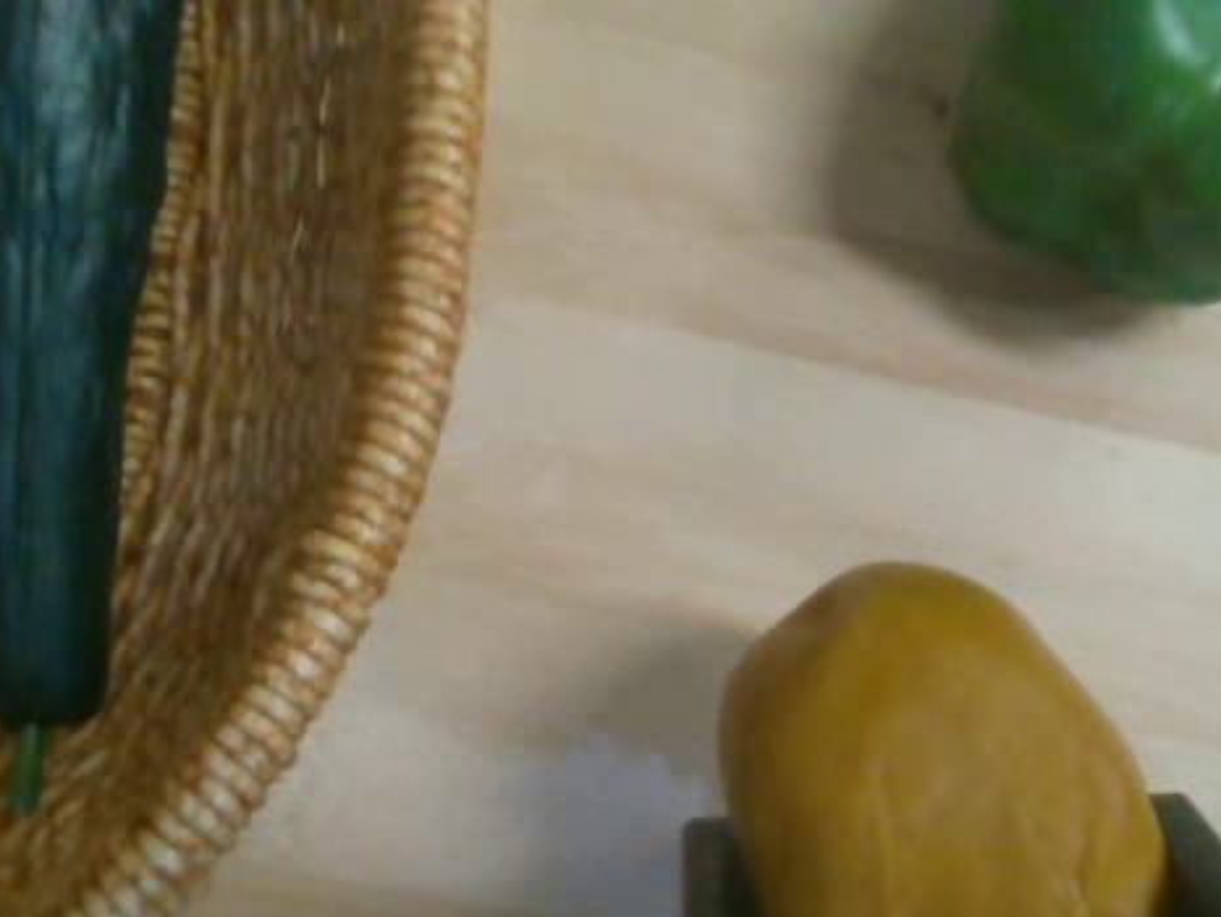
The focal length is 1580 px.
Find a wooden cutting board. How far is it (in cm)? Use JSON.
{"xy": [808, 499], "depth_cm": 25.3}
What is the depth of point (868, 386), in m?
0.256
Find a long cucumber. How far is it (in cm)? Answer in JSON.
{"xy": [43, 341], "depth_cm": 21.8}
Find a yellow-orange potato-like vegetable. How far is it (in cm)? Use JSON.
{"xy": [949, 829], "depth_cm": 15.8}
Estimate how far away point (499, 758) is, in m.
0.243
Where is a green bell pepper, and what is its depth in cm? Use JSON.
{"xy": [1190, 116], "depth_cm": 21.8}
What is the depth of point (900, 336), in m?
0.257
